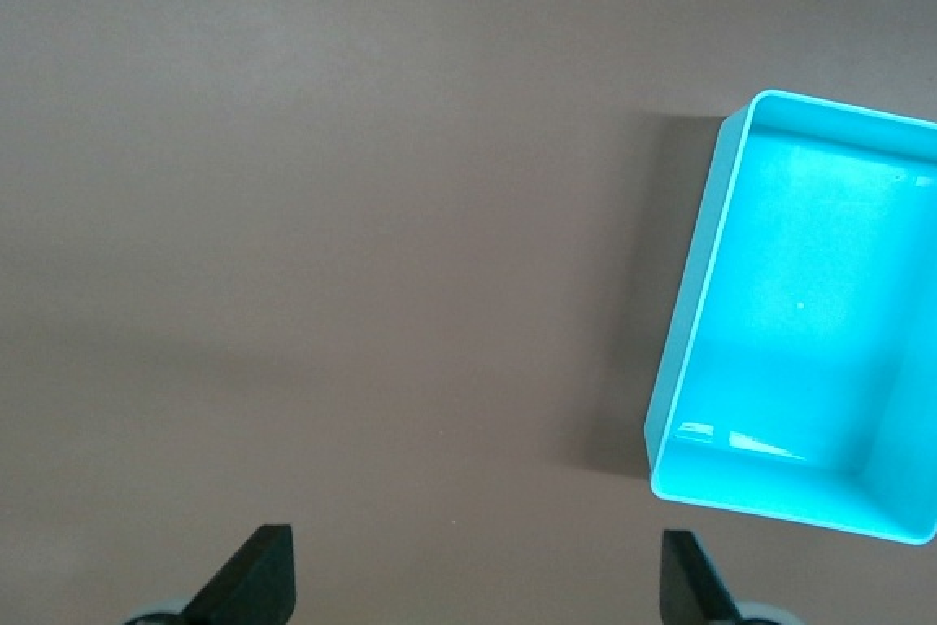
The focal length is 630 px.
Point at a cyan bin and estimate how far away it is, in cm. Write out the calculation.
Pixel: (692, 305)
Edges: (806, 522), (890, 114)
Size in pixels = √((890 - 806)² + (522 - 114)²) = 417 px
Real size ≈ 31.8 cm
Depth = focal length · real size / size in pixels = 630 · 31.8 / 417 = 48.0 cm
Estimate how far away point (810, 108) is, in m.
0.448
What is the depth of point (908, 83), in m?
0.528
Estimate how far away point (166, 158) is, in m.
0.555
